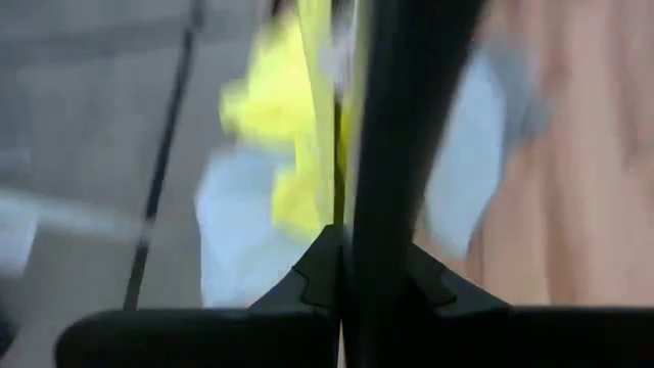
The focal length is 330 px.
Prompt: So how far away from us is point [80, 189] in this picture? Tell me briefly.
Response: Measured from the camera, point [80, 189] is 181.5 centimetres away.

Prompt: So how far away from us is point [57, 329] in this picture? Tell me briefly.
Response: Measured from the camera, point [57, 329] is 154.5 centimetres away.

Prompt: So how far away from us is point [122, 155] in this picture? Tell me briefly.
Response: Measured from the camera, point [122, 155] is 181.2 centimetres away.

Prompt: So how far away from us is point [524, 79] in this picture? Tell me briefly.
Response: Measured from the camera, point [524, 79] is 47.4 centimetres away.

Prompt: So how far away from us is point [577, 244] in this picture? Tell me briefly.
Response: Measured from the camera, point [577, 244] is 39.1 centimetres away.

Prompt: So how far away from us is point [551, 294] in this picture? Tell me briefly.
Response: Measured from the camera, point [551, 294] is 38.4 centimetres away.

